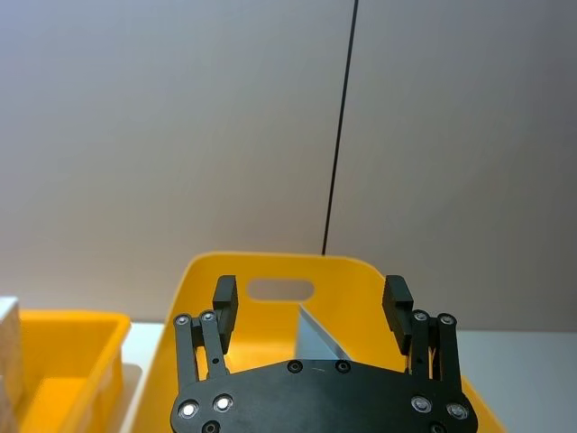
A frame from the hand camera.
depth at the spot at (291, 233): 43.7 cm
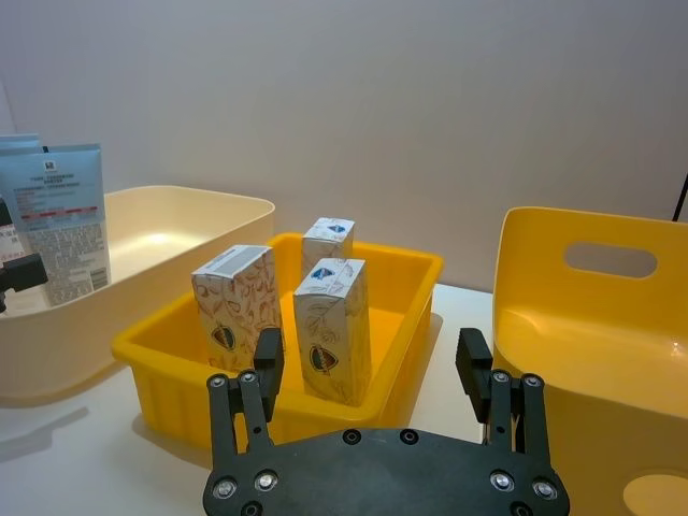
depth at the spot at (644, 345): 40.5 cm
